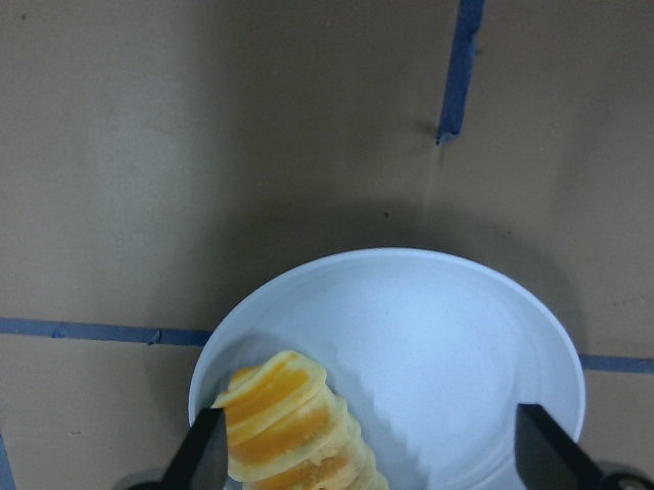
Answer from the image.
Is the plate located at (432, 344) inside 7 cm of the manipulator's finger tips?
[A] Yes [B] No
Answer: [B] No
